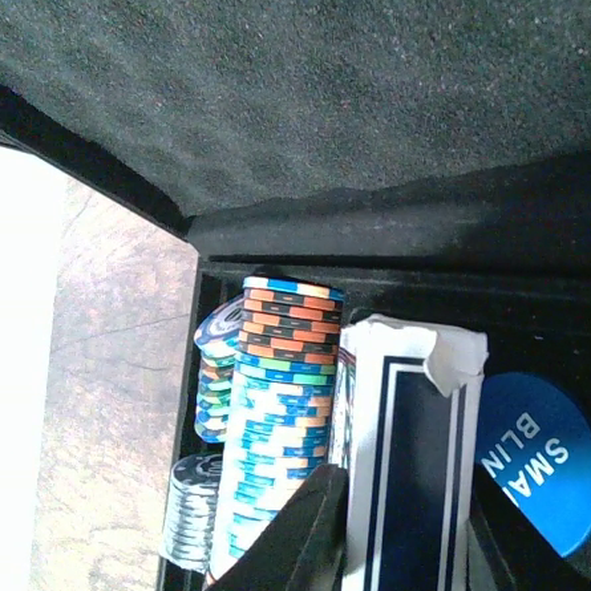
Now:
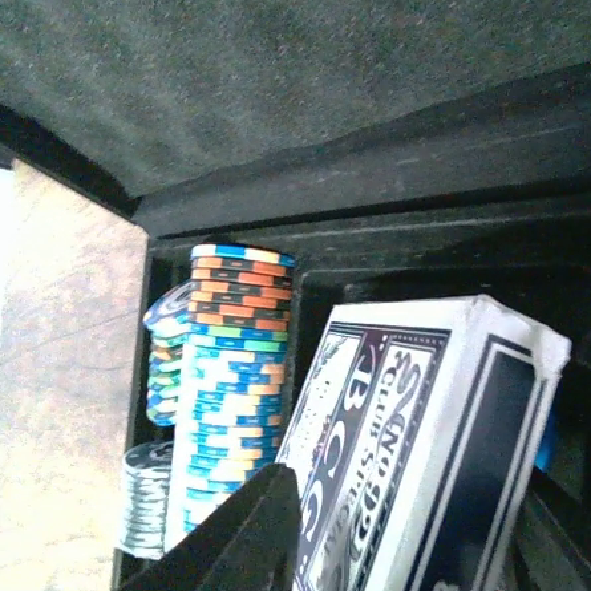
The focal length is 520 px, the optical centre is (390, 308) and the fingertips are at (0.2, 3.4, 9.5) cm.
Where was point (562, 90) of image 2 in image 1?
out of view
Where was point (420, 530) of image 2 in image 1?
out of view
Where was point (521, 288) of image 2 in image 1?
[574, 345]
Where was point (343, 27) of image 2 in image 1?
[408, 88]
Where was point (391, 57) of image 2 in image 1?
[454, 119]
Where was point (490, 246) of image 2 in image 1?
[548, 312]
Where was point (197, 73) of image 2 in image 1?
[257, 117]
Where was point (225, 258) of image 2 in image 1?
[276, 292]
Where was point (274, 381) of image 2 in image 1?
[320, 414]
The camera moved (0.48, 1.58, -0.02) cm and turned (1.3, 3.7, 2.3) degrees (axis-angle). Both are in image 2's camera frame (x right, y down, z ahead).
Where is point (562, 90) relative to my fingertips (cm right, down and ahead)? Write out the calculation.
Same point in image 1: out of view, so can't triangulate
Depth: about 9.2 cm
Right of the camera = (x - centre x) * depth / focal length = (562 - 390) * 9.2 / 520 = 3.0 cm
Down from the camera = (y - centre y) * depth / focal length = (90 - 308) * 9.2 / 520 = -3.9 cm
Offset = (right, down, depth) - fingertips = (3.0, -3.9, 9.2) - (0.2, 3.4, 9.5) = (2.8, -7.3, -0.3) cm
Would the fingertips close on that exact spot? no
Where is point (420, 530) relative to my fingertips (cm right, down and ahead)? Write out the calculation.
Same point in image 1: out of view, so can't triangulate
Depth: about 7.6 cm
Right of the camera = (x - centre x) * depth / focal length = (420 - 390) * 7.6 / 520 = 0.4 cm
Down from the camera = (y - centre y) * depth / focal length = (530 - 308) * 7.6 / 520 = 3.2 cm
Offset = (right, down, depth) - fingertips = (0.4, 3.2, 7.6) - (0.2, 3.4, 9.5) = (0.2, -0.2, -1.9) cm
Would the fingertips close on that exact spot? yes
